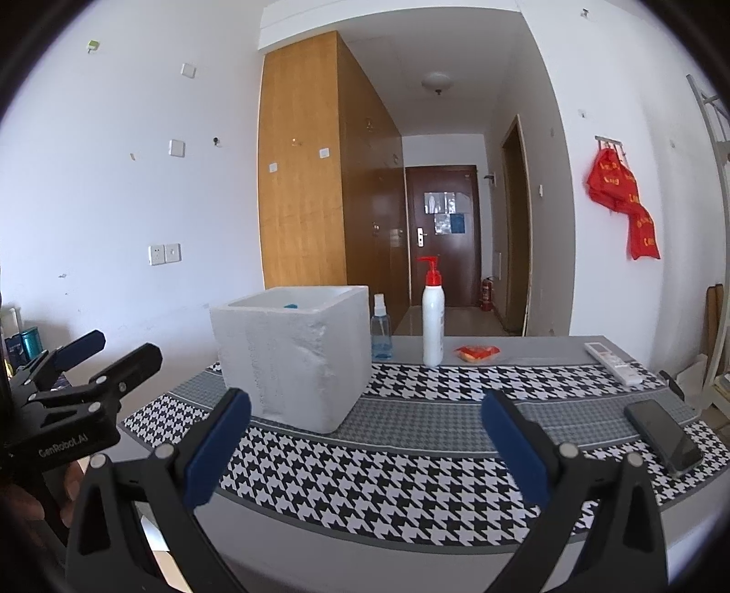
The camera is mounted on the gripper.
Give the depth of the spot at pixel [536, 362] relative to the camera. Use centimeters.
46.7
Is the spot at pixel [294, 156] nearer to the camera than the spot at pixel [233, 339], or the other way round?
spot at pixel [233, 339]
Pick the farther one: the spot at pixel [237, 501] or the spot at pixel [240, 350].
spot at pixel [240, 350]
What's the camera depth reading for the spot at pixel [231, 432], in centimeters?
8.5
From this vantage point, how far off is the spot at pixel [439, 335], in centimeters?
48.9
